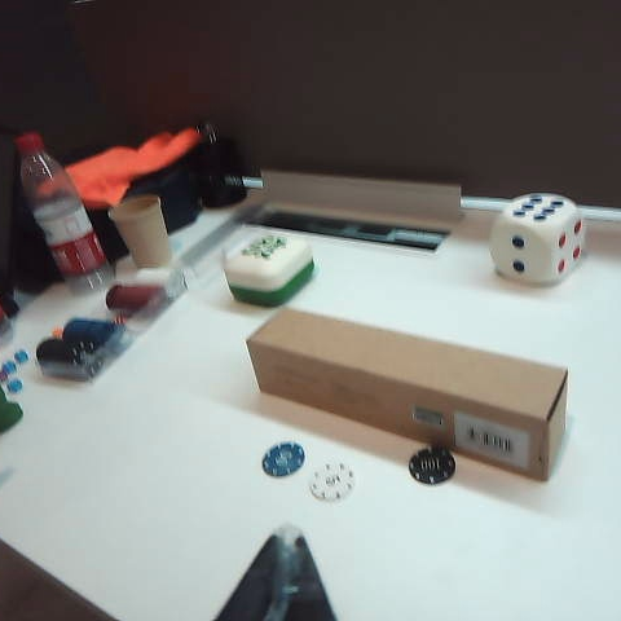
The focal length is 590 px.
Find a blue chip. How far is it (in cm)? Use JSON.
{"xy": [283, 459], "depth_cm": 52.6}
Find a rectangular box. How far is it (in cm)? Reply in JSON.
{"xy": [490, 406], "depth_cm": 45.1}
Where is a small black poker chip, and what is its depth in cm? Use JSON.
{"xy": [430, 465], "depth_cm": 49.3}
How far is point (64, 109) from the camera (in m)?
1.402
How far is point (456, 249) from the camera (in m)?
0.789
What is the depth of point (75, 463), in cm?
56.6
